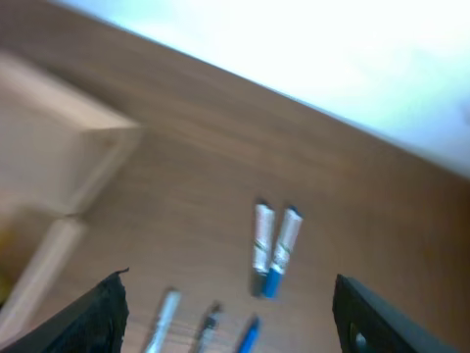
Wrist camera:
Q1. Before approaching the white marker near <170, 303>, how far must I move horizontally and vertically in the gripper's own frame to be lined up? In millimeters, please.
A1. left 82 millimeters, then down 255 millimeters

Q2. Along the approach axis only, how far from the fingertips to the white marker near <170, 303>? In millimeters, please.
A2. roughly 237 millimeters

